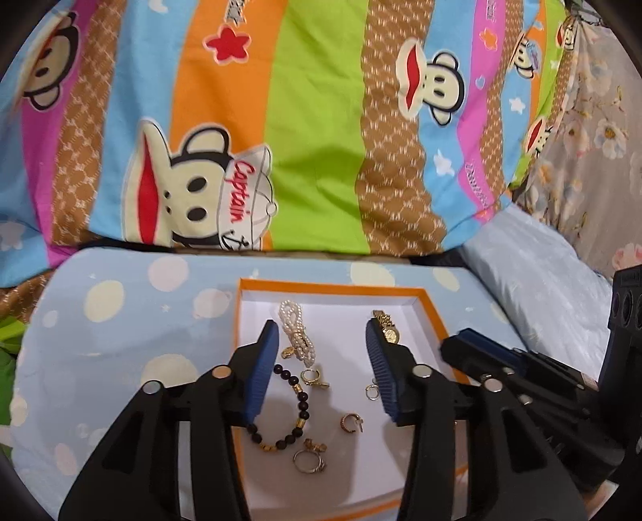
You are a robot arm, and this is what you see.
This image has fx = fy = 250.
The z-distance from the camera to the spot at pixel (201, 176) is 268 millimeters.
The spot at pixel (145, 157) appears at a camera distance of 227 millimeters.
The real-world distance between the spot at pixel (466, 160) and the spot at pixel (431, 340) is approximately 448 millimeters.
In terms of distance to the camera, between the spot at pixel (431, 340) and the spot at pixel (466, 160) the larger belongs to the spot at pixel (466, 160).
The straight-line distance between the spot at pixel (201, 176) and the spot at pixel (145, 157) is 81 millimeters.
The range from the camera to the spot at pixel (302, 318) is 234 millimeters.
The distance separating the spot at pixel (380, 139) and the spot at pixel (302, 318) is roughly 299 millimeters.
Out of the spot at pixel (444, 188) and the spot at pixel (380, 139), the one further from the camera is the spot at pixel (444, 188).
